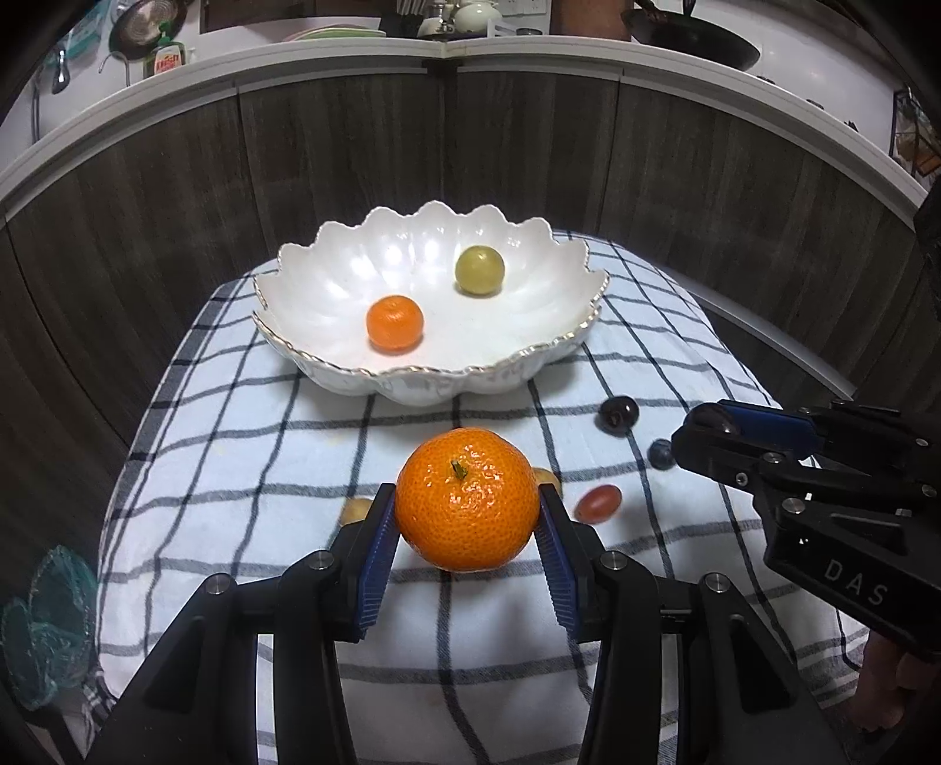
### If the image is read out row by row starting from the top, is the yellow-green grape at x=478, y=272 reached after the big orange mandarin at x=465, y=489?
no

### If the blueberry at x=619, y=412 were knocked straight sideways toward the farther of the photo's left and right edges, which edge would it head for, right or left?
left

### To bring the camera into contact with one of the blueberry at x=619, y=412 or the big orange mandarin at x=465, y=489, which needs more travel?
the blueberry

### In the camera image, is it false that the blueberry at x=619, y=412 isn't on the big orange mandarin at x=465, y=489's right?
yes

